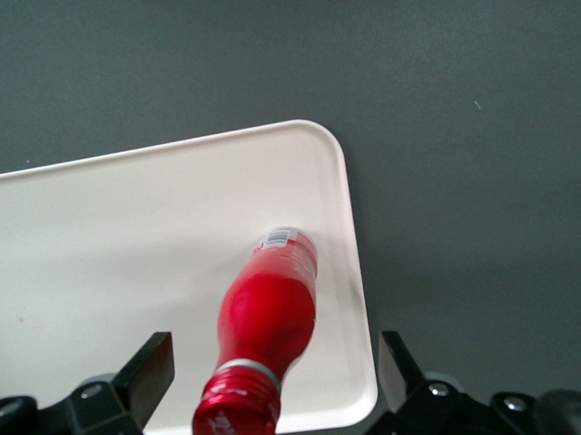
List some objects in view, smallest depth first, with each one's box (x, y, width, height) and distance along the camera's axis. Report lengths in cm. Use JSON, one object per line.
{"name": "red bottle", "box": [192, 227, 125, 208], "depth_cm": 14.0}
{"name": "white tray", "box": [0, 121, 377, 314], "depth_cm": 29.4}

